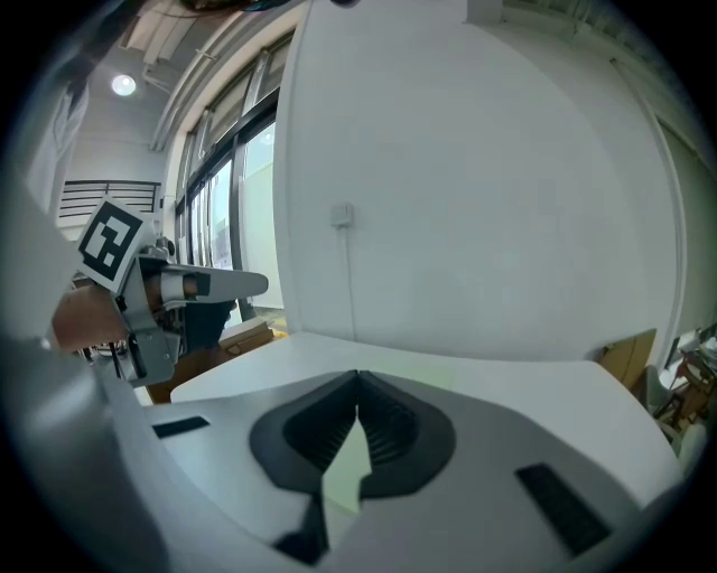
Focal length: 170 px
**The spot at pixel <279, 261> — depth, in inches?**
30.9 in

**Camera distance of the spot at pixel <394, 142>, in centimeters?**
51.1 cm

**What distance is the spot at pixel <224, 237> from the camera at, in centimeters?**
157.3 cm

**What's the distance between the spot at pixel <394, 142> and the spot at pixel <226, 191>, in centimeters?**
199.4 cm

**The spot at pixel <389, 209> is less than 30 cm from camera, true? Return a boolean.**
false

